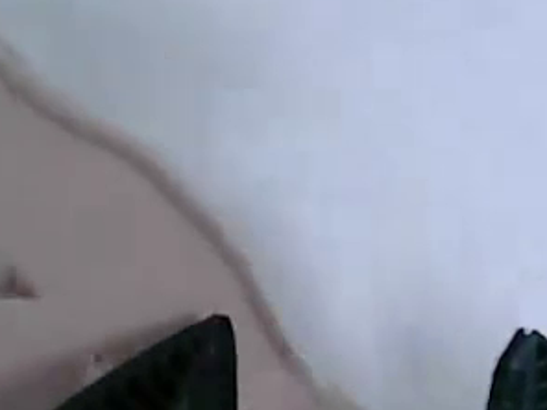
- Camera-to-point at (479, 244) range?
- 0.212 meters.
- I'm wondering how far the point at (217, 15) is from the point at (427, 385).
- 0.106 meters.
- I'd like the distance from the camera to the point at (328, 289).
- 0.207 meters.
- How far is the point at (235, 130) located from the point at (328, 289)?
- 0.046 meters.
- In this picture, how far from the camera is the point at (217, 15)?
- 0.204 meters.
- Tell me if the point at (146, 8) is nearer to the camera than 0.3 meters.
- Yes.
